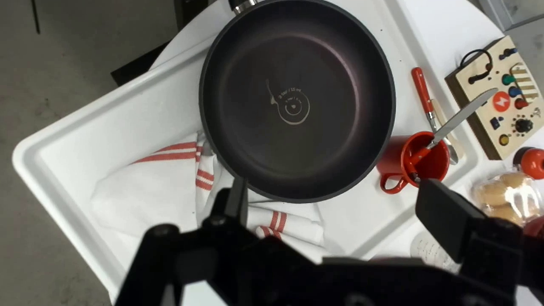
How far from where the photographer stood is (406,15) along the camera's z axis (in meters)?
0.541

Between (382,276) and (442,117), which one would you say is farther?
(442,117)

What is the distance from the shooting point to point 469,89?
0.561m

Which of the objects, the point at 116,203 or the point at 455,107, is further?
the point at 455,107

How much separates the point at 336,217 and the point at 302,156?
123 millimetres

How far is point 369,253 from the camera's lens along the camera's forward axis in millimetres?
540

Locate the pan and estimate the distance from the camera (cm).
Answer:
(297,102), 50.5 cm

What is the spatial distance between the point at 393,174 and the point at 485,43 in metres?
0.341

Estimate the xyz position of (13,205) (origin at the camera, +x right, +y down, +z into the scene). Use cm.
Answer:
(-90.2, 18.2, 108.7)

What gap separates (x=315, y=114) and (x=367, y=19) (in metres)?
0.195

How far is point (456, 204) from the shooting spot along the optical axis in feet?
0.433

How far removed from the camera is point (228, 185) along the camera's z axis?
0.480 meters

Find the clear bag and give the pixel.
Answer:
(505, 196)

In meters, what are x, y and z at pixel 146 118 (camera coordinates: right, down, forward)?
(-0.191, -0.053, 0.474)

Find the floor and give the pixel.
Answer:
(77,72)

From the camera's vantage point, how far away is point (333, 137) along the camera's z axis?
519 mm

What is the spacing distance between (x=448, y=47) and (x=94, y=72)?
1180 millimetres

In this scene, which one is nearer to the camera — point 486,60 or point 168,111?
point 168,111

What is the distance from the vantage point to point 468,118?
0.584m

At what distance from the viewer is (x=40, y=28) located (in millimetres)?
1144
